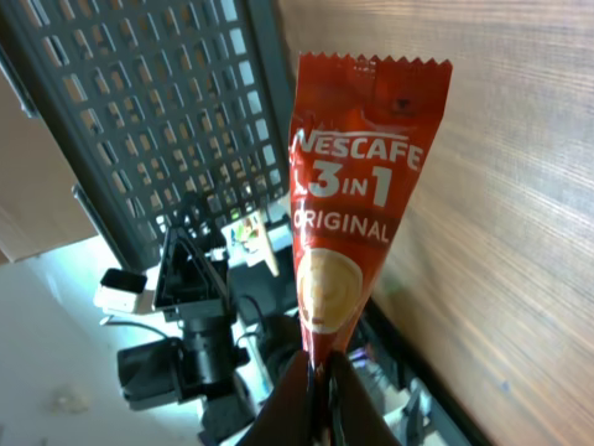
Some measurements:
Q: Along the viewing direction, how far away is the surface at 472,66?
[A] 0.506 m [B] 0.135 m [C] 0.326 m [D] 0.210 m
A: [D] 0.210 m
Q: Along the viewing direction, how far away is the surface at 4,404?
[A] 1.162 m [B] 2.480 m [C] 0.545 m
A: [B] 2.480 m
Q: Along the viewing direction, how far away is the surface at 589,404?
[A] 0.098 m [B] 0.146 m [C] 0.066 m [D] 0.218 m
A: [D] 0.218 m
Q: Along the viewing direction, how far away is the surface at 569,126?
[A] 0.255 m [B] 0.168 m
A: [B] 0.168 m
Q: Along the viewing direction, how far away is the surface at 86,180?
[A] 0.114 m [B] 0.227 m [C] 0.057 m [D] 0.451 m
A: [D] 0.451 m
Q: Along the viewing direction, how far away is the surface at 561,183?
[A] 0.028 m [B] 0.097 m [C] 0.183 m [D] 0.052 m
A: [C] 0.183 m
